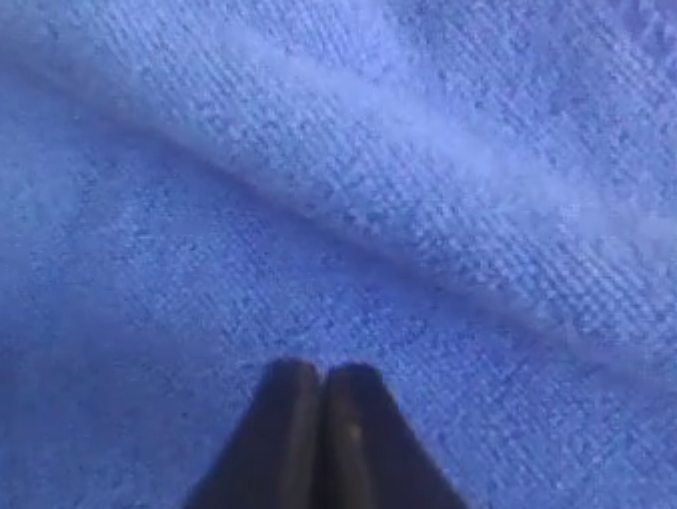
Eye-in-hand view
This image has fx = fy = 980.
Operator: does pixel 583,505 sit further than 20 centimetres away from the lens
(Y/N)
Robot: N
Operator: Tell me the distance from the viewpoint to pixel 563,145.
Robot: Its depth is about 14.5 centimetres.
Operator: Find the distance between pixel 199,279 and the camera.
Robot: The depth is 15.5 centimetres.
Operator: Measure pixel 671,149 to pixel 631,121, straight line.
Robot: About 0.7 centimetres, straight-line.
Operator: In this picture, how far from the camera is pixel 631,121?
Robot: The camera is 14.2 centimetres from pixel 631,121.
